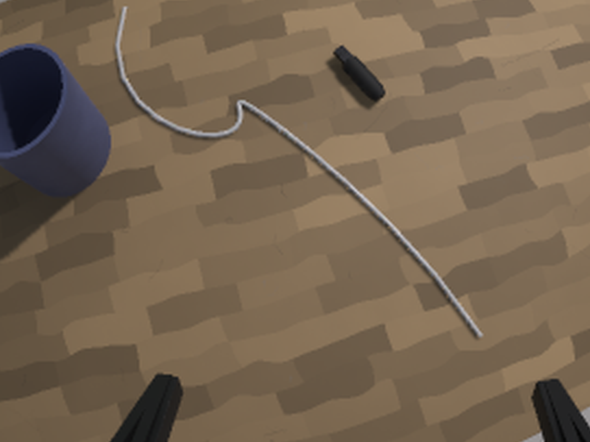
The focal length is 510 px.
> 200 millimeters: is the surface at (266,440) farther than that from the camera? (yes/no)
Yes
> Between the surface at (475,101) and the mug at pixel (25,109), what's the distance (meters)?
0.314 meters
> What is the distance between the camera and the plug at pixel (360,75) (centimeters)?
33.2 centimeters
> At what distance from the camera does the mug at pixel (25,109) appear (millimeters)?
309 millimeters
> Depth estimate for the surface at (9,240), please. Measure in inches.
12.4 inches
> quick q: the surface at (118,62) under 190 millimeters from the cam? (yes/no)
No
